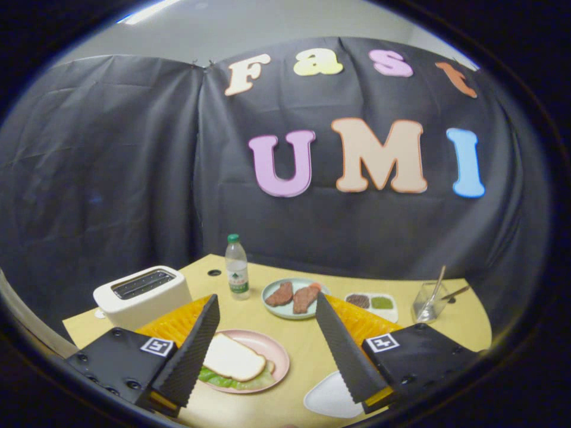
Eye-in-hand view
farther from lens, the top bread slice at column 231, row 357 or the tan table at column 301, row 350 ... The tan table
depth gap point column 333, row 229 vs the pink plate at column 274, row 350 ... 423 mm
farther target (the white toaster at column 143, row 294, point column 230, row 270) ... Point column 230, row 270
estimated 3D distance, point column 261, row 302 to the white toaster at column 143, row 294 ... 335 mm
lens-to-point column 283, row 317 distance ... 422 mm
